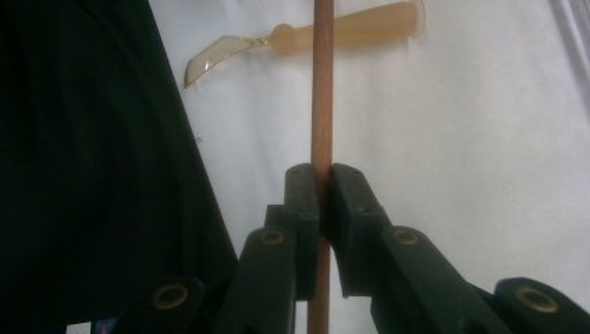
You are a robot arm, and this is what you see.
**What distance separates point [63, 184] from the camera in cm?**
16.9 cm

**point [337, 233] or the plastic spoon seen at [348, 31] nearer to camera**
point [337, 233]

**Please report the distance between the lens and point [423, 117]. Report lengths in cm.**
17.0 cm

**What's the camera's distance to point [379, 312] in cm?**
6.8 cm

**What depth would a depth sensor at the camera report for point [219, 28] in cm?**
16.3 cm

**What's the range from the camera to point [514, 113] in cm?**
17.4 cm

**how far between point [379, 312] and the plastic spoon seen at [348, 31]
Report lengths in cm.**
13.7 cm

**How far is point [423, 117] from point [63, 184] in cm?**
20.6 cm

